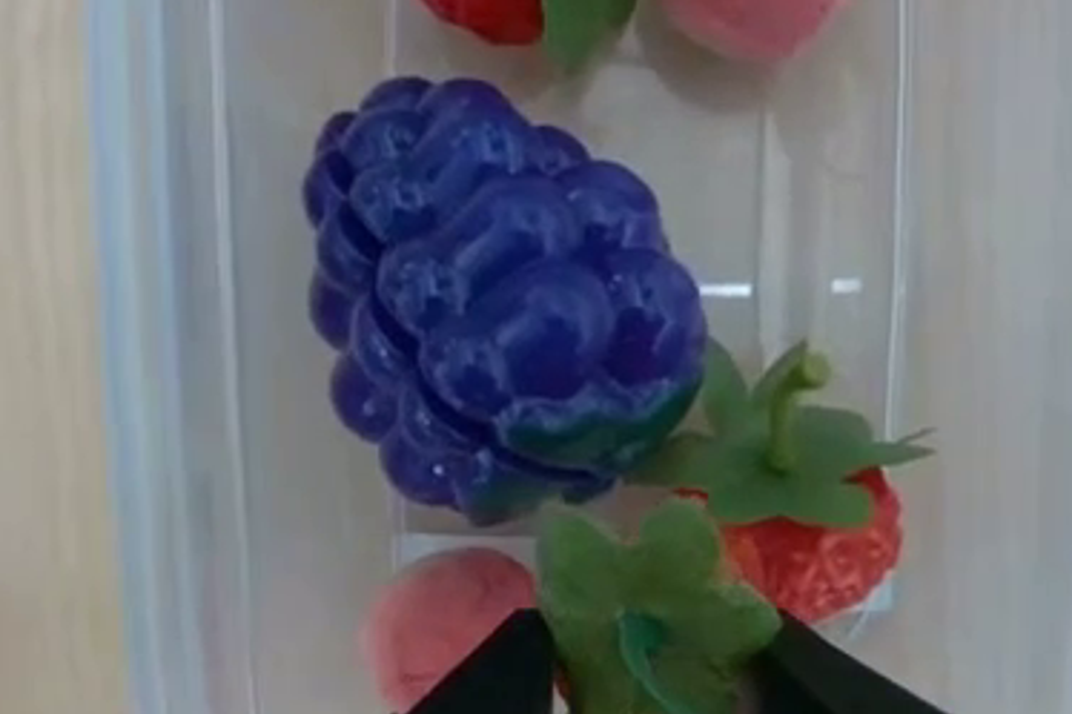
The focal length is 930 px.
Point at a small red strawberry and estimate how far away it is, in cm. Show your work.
Position in the image: (786, 468)
Opposite edges: (703, 403), (896, 561)
Size in the image = √((896 - 703)² + (561 - 403)²) = 249 px
Physical size ≈ 3.3 cm
Distance from the camera = focal length × physical size / size in the image = 930 × 3.3 / 249 = 12.3 cm
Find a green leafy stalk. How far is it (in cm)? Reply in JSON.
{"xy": [640, 629], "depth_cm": 9.3}
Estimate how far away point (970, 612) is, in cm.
15.6
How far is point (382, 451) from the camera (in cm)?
11.6
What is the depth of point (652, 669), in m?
0.093
